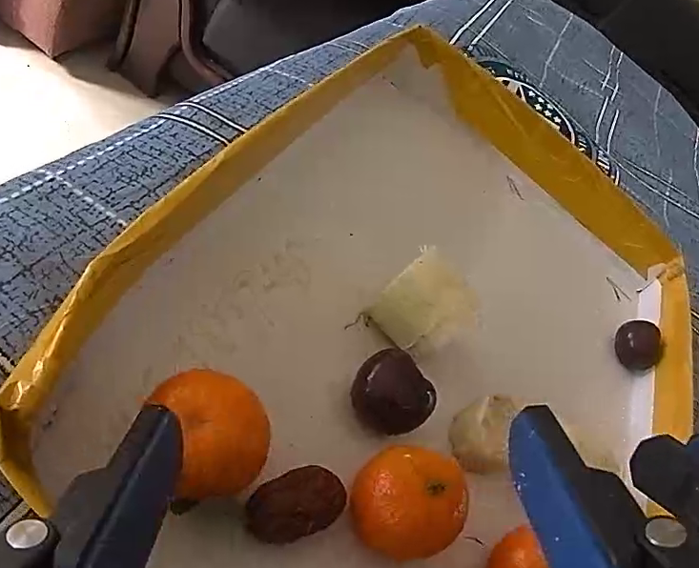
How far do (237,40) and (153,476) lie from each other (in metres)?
1.230

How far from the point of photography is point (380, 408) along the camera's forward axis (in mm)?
195

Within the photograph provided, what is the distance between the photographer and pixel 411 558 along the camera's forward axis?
170 millimetres

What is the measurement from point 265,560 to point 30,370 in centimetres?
8.9

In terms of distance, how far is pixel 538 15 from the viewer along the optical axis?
594 millimetres

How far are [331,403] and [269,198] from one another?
0.089 metres

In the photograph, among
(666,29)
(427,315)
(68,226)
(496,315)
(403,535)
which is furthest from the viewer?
(666,29)

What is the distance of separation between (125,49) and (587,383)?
1426mm

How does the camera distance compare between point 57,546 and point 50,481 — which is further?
point 50,481

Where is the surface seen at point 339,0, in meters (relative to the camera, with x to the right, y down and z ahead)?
(-0.024, -0.663, 1.261)

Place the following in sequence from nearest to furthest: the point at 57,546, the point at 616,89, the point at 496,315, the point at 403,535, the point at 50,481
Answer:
the point at 57,546 → the point at 50,481 → the point at 403,535 → the point at 496,315 → the point at 616,89

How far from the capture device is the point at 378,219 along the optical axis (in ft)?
0.886

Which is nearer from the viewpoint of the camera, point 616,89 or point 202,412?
point 202,412

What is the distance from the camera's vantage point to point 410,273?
0.710ft

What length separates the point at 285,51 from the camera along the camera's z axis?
1138mm

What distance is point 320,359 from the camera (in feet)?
0.700

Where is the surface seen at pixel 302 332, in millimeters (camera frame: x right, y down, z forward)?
(-17, 18, 215)

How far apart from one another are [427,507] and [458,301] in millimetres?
82

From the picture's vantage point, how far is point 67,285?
0.583 ft

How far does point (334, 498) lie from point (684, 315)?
24.2 cm

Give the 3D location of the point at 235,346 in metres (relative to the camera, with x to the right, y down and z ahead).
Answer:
(-0.039, 0.022, 0.198)

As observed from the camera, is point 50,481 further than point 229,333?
No

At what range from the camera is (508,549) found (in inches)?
7.16
